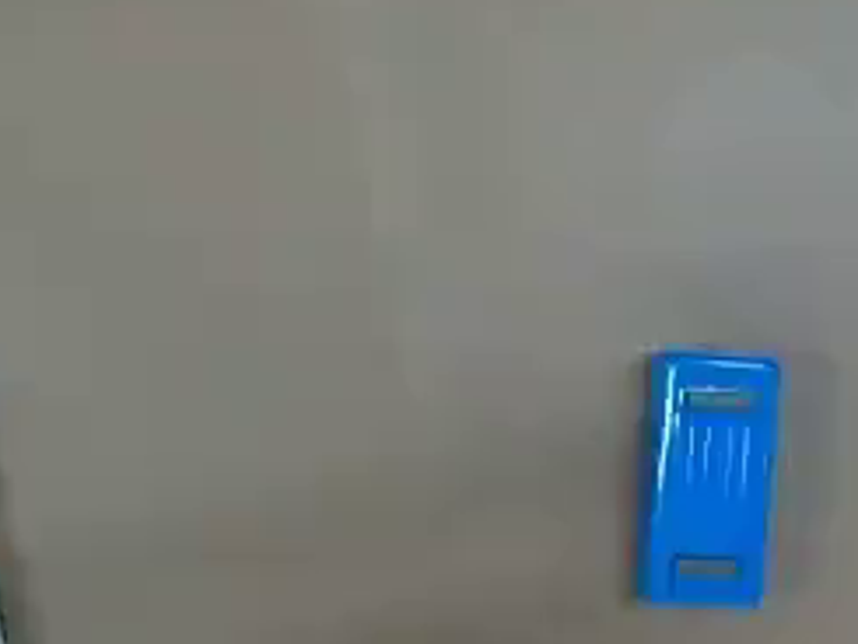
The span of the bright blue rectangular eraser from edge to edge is 0.05 meters.
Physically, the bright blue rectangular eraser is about 0.11 meters in length.
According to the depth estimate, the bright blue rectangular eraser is 0.56 meters from the camera.
